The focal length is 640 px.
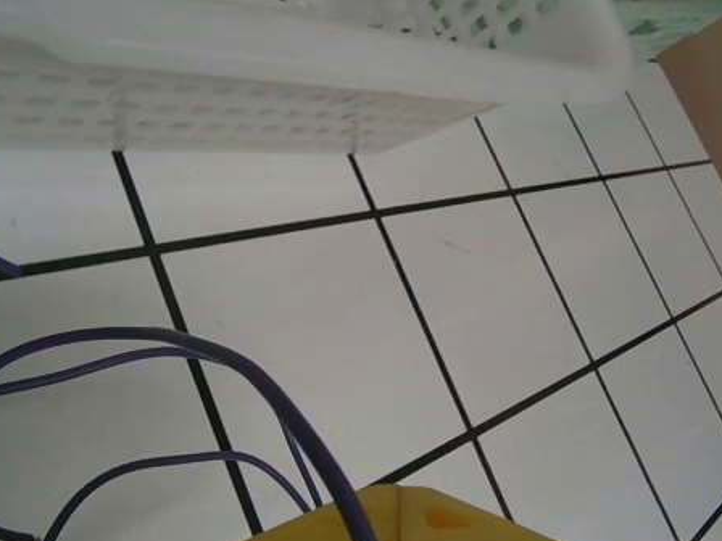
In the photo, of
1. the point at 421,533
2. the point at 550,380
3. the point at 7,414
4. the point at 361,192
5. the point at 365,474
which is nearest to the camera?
the point at 421,533

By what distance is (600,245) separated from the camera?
0.369 meters

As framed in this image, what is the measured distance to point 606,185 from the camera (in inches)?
15.85

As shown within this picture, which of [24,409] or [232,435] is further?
[232,435]

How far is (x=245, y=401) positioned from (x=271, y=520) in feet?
0.123

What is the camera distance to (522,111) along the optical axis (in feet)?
1.243

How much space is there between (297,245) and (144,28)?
0.448 ft

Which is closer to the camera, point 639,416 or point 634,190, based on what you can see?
point 639,416

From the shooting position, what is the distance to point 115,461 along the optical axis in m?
0.178

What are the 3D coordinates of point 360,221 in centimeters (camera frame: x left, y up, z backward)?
(0.0, 2.0, -26.7)

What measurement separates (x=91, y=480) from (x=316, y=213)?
0.127m

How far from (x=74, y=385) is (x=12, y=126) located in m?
0.073

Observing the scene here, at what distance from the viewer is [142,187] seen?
0.217 meters

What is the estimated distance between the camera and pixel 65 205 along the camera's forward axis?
0.654 ft

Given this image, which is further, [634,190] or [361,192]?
[634,190]

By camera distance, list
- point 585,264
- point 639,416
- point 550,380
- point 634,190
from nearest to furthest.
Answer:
point 550,380 → point 639,416 → point 585,264 → point 634,190

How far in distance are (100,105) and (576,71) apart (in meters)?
0.141

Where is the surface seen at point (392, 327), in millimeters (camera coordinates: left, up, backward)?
(-13, -23, -253)

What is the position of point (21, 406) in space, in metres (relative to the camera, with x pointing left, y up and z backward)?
(0.089, -0.036, -0.170)

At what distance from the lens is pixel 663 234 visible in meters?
0.421

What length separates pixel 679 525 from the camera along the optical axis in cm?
30.6

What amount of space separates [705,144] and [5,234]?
0.585 metres

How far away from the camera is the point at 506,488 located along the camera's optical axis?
0.829 feet
